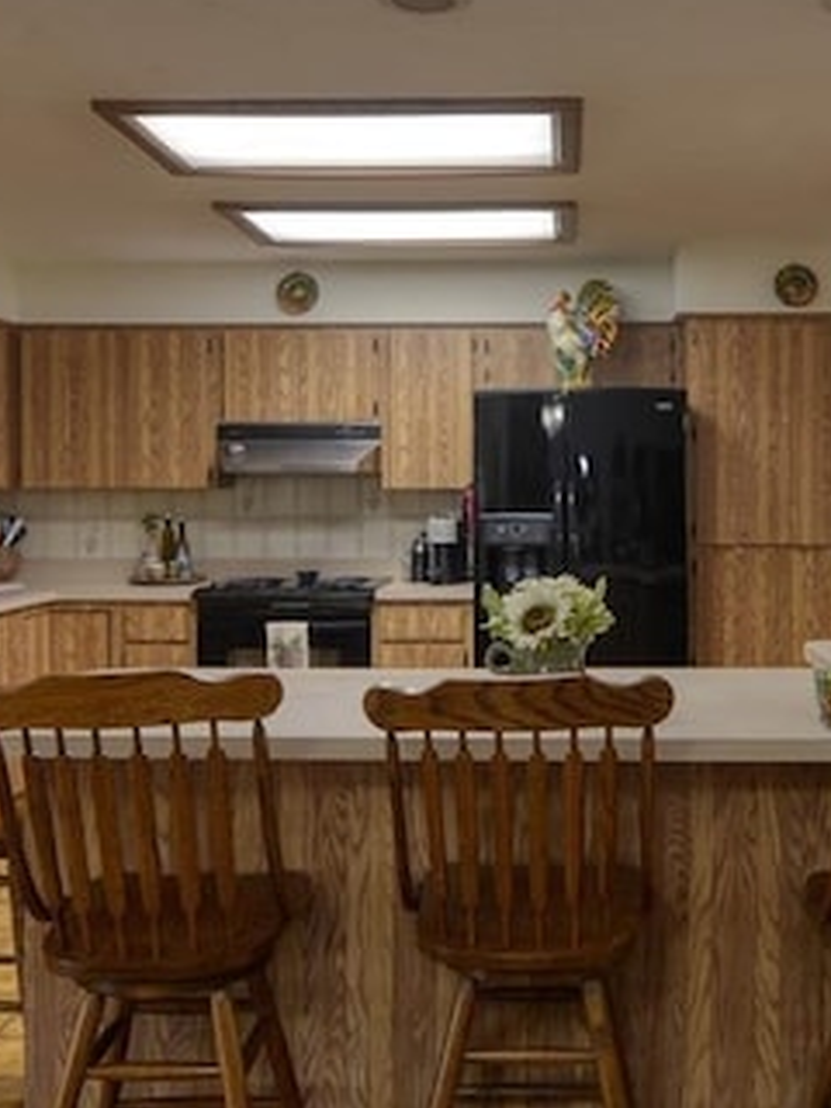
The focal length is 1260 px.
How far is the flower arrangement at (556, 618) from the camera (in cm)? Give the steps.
Edges: (482, 623), (615, 622)
Physical size ≈ 26.1 cm
Apparent size = √((615 − 482)² + (623 − 622)²) = 133 px
Depth = focal length × physical size ÷ apparent size = 1260 × 26.1 ÷ 133 = 247.3 cm
